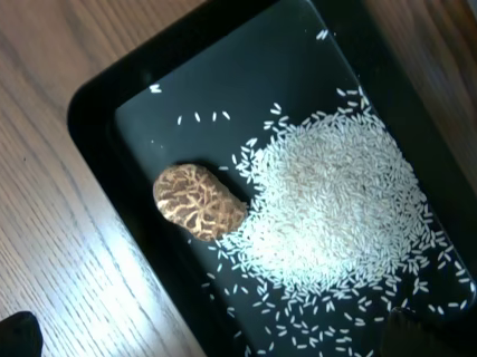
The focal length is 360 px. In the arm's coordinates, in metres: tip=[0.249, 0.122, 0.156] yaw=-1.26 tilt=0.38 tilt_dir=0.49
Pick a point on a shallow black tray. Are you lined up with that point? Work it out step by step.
Shallow black tray: at (131, 140)
Going straight down, the gripper lands at: (225, 233)
Offset right in the image ~ -0.069 m
Offset up in the image ~ 0.063 m
Image right, in the arm's axes = (cos(yaw), sin(yaw)) = (cos(-1.26), sin(-1.26)) = (0.306, -0.952)
Image up, in the arm's axes = (-sin(yaw), cos(yaw)) = (0.952, 0.306)
Move = offset right * image right + offset up * image up = -0.069 * (0.306, -0.952) + 0.063 * (0.952, 0.306) = (0.039, 0.085) m
Target = tip + move = (0.249, 0.122) + (0.039, 0.085) = (0.288, 0.207) m
Length of the move = sqrt(0.039**2 + 0.085**2) = 0.094 m
Lined up (within 0.02 m)? 0.094 >= 0.02, so no
